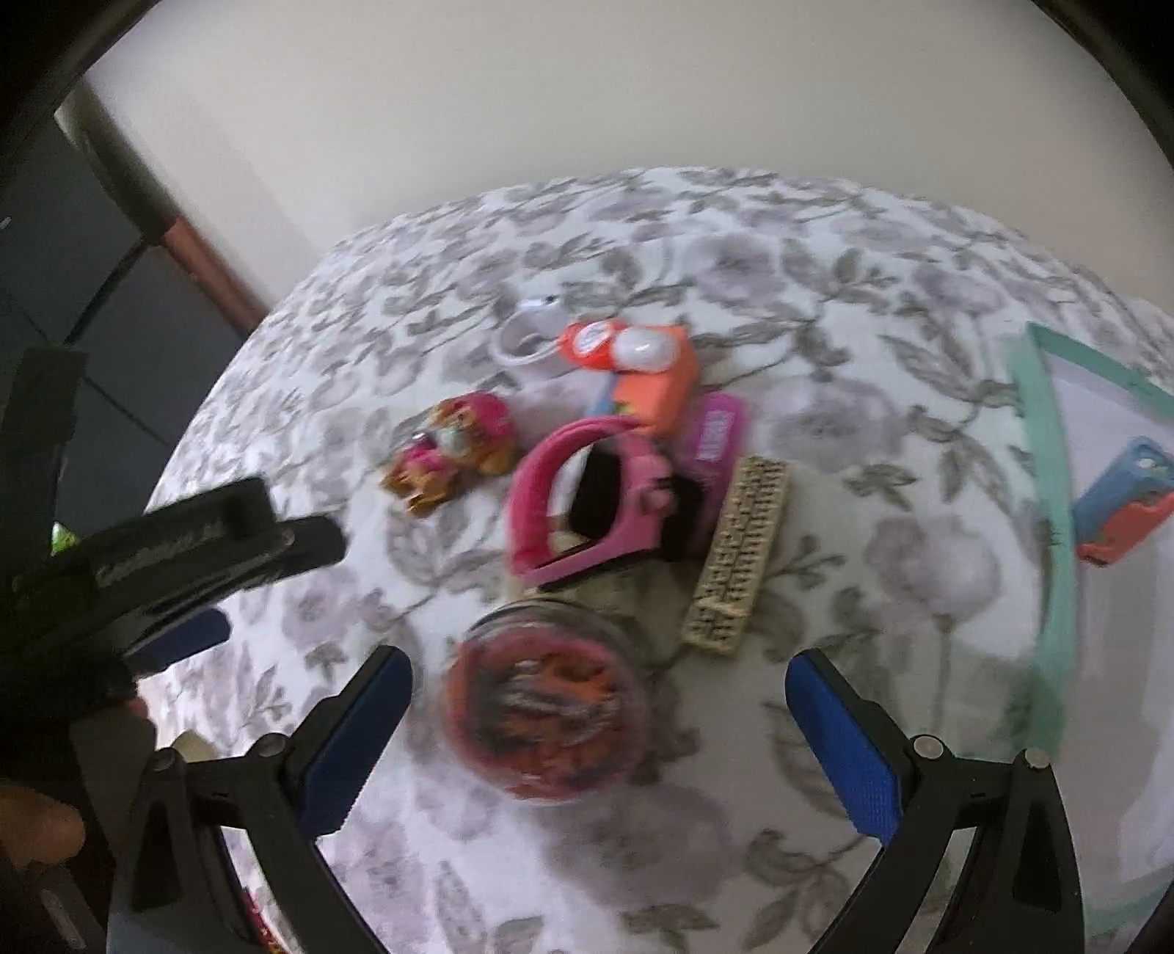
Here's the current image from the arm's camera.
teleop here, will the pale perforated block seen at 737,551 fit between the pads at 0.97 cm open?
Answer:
No
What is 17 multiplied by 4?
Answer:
It is 68
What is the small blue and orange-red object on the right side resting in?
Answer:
It is in the white tray with the mint-green rim.
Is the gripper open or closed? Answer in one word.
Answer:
Open
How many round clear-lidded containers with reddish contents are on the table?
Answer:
Just one
